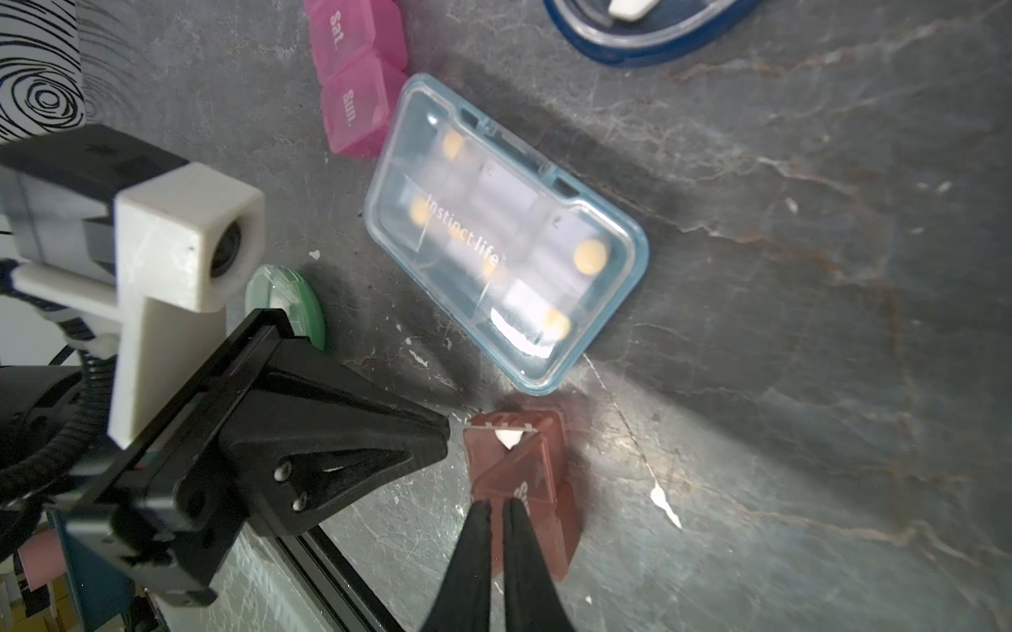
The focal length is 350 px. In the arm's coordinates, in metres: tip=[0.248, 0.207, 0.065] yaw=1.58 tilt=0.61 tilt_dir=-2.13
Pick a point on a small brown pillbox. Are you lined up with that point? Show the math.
Small brown pillbox: pixel (519, 459)
Spot straight below the gripper: (561, 440)
Error right in the picture: about -0.014 m
Error up in the picture: about -0.007 m
Picture right, in the arm's axes = (cos(yaw), sin(yaw)) = (cos(1.58), sin(1.58)) = (-0.009, 1.000)
Picture up, in the arm's axes = (-sin(yaw), cos(yaw)) = (-1.000, -0.009)
Move = error right * picture right + error up * picture up = -0.014 * (-0.009, 1.000) + (-0.007) * (-1.000, -0.009) = (0.007, -0.014) m
Goal = tip + move = (0.248, 0.207) + (0.007, -0.014) = (0.255, 0.193) m
Distance to move = sqrt(0.007^2 + (-0.014)^2) = 0.016 m
Lined up (within 0.02 m)? 0.016 < 0.02, so yes
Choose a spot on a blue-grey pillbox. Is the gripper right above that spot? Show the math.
Blue-grey pillbox: pixel (504, 256)
Spot straight below the gripper: (561, 440)
Error right in the picture: about -0.028 m
Error up in the picture: about 0.064 m
Picture right, in the arm's axes = (cos(yaw), sin(yaw)) = (cos(1.58), sin(1.58)) = (-0.009, 1.000)
Picture up, in the arm's axes = (-sin(yaw), cos(yaw)) = (-1.000, -0.009)
Move = error right * picture right + error up * picture up = -0.028 * (-0.009, 1.000) + 0.064 * (-1.000, -0.009) = (-0.064, -0.029) m
Goal = tip + move = (0.248, 0.207) + (-0.064, -0.029) = (0.184, 0.178) m
Distance to move = sqrt((-0.064)^2 + (-0.029)^2) = 0.070 m
Lined up (within 0.02 m)? 0.070 >= 0.02, so no
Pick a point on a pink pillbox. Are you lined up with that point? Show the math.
Pink pillbox: pixel (356, 81)
Spot straight below the gripper: (561, 440)
Error right in the picture: about -0.092 m
Error up in the picture: about 0.134 m
Picture right, in the arm's axes = (cos(yaw), sin(yaw)) = (cos(1.58), sin(1.58)) = (-0.009, 1.000)
Picture up, in the arm's axes = (-sin(yaw), cos(yaw)) = (-1.000, -0.009)
Move = error right * picture right + error up * picture up = -0.092 * (-0.009, 1.000) + 0.134 * (-1.000, -0.009) = (-0.133, -0.093) m
Goal = tip + move = (0.248, 0.207) + (-0.133, -0.093) = (0.115, 0.114) m
Distance to move = sqrt((-0.133)^2 + (-0.093)^2) = 0.162 m
Lined up (within 0.02 m)? 0.162 >= 0.02, so no
